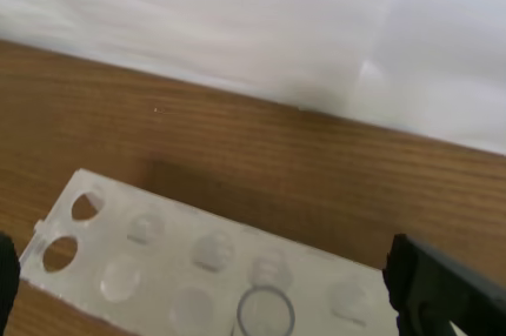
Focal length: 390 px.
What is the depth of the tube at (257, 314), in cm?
14.6
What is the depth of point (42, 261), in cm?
16.7
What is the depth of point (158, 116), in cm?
32.1
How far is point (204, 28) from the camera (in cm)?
28.5
